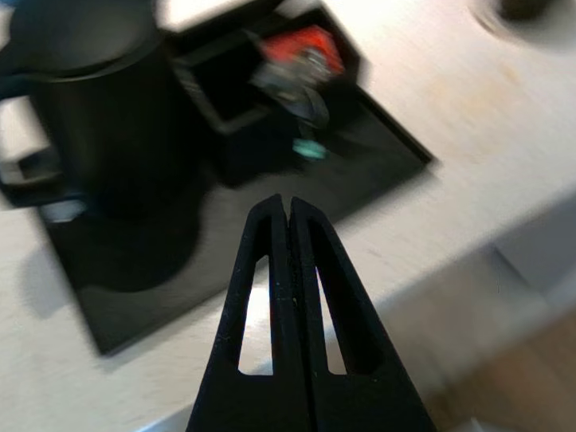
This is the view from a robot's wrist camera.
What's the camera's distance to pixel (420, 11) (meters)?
roughly 0.638 meters
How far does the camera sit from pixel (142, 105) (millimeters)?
roughly 399 millimeters
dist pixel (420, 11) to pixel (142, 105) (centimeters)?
roughly 39.0 centimeters
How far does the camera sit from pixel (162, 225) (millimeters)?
roughly 493 millimeters
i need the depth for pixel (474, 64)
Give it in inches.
roughly 23.2 inches
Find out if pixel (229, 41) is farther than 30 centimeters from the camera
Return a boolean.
true
